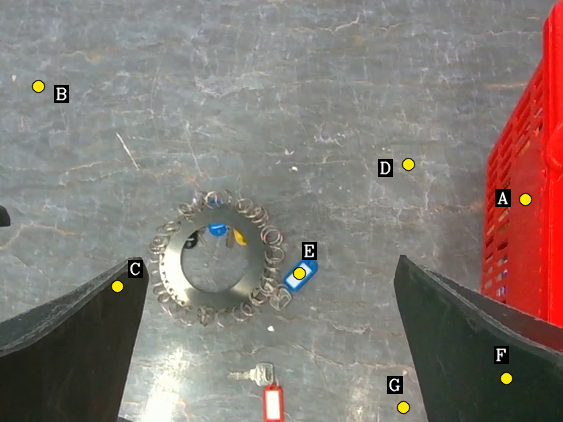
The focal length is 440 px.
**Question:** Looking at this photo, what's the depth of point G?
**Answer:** 48 centimetres

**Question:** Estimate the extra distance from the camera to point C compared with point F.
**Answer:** 4 centimetres

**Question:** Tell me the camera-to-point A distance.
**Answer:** 38 centimetres

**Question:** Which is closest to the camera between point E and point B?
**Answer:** point E

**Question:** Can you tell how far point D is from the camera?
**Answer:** 56 centimetres

